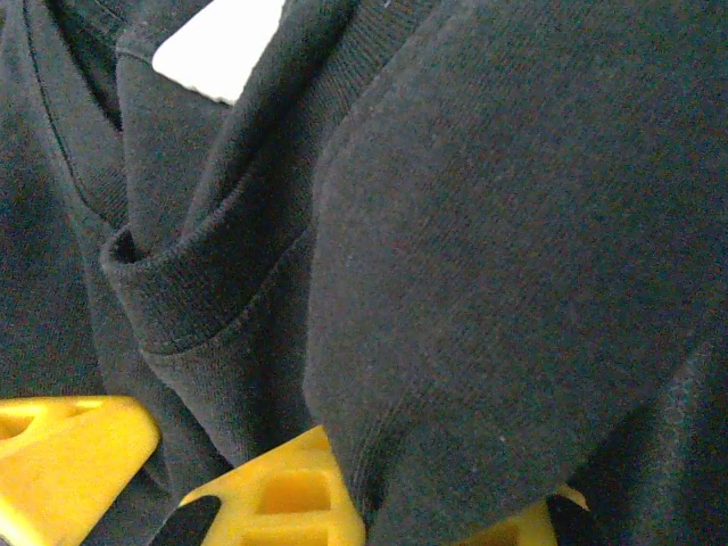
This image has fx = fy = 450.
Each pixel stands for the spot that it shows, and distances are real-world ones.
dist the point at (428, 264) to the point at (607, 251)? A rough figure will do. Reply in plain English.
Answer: Straight line: 2 cm.
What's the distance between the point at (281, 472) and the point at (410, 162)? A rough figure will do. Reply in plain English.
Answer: Around 5 cm, point to point.
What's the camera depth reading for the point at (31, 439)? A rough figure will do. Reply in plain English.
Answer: 10 cm or so.
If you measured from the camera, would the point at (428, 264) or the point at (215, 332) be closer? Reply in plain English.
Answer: That's the point at (428, 264).
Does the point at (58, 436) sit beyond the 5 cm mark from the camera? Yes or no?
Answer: Yes
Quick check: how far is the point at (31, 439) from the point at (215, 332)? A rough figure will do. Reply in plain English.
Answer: Straight line: 5 cm.
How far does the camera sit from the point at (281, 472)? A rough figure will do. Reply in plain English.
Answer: Close to 7 cm.
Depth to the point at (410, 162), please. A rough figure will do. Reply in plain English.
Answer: 6 cm from the camera.
